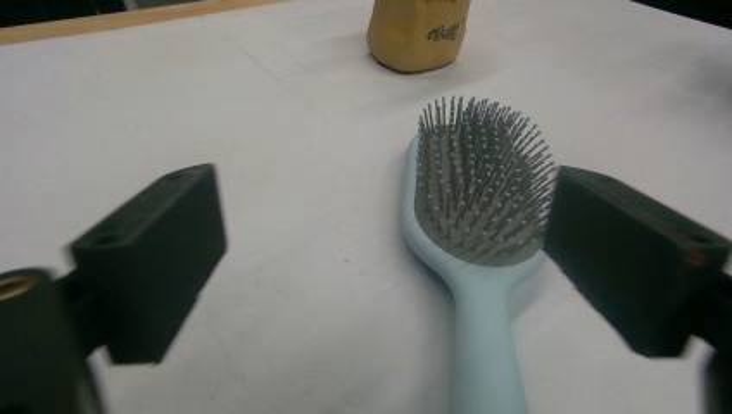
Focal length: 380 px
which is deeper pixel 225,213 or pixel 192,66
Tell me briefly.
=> Pixel 192,66.
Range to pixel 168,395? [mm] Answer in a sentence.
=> I'd say 131 mm.
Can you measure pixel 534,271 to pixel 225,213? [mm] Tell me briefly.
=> Best guess: 150 mm.
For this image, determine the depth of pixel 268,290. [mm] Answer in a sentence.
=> The depth is 163 mm.
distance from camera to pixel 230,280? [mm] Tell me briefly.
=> Somewhere near 165 mm.
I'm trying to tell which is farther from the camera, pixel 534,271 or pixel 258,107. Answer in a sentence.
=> Pixel 258,107, it's more distant.
